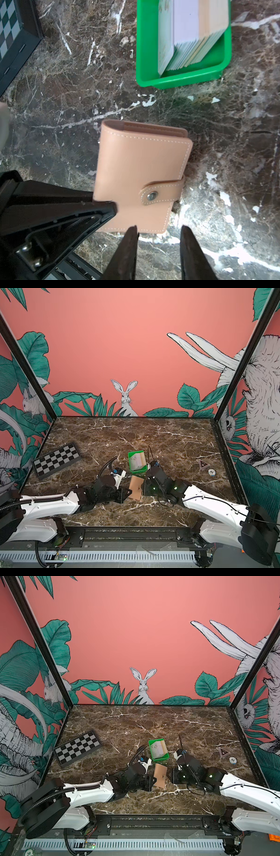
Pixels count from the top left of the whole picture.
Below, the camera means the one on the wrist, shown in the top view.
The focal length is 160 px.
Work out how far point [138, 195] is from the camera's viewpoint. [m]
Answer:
About 0.144 meters.
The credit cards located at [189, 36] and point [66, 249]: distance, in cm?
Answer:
It comes to 21.0 centimeters.
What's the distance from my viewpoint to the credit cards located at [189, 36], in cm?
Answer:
It's roughly 14.3 centimeters from the lens.
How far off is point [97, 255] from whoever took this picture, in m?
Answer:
0.249 meters.
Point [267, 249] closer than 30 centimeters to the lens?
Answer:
yes
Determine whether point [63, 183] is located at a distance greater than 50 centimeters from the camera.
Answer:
no
